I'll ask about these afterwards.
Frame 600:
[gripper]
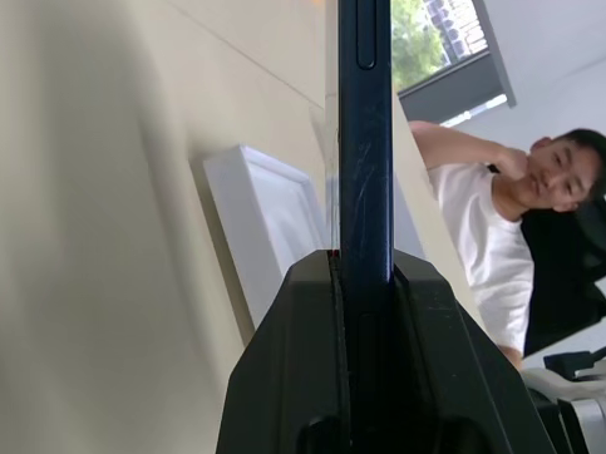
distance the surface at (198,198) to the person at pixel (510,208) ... 97.4 centimeters
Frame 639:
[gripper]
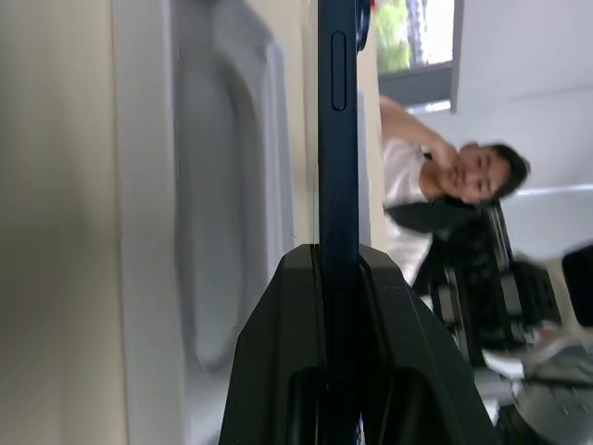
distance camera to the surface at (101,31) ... 10.3 centimeters
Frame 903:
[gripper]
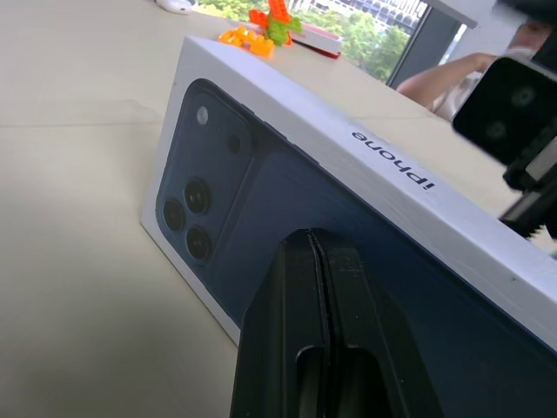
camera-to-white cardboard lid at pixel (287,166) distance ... 10.6 centimeters
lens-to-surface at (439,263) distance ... 8.5 centimeters
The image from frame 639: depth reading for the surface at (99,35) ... 10.3 centimeters
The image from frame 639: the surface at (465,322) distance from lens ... 20.1 centimeters
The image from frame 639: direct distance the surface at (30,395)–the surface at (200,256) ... 6.7 centimeters
